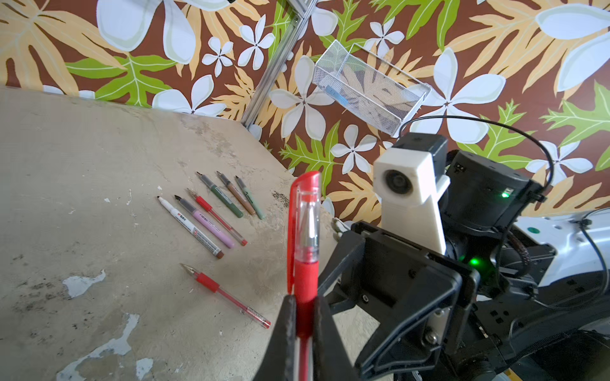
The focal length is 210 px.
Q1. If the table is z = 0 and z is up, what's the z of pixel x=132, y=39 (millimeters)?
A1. 111 mm

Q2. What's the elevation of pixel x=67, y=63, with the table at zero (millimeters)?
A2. 37 mm

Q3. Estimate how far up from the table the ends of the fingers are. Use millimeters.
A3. 193 mm

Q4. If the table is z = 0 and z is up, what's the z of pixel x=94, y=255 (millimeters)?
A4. 0 mm

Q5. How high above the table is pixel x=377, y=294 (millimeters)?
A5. 170 mm

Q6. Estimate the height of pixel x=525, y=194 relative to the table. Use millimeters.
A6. 299 mm

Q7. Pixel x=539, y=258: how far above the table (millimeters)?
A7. 271 mm

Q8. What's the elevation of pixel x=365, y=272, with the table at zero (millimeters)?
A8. 174 mm

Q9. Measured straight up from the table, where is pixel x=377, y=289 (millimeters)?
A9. 173 mm

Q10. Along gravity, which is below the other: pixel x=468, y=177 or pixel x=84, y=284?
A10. Pixel x=84, y=284

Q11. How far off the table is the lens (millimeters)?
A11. 267 mm

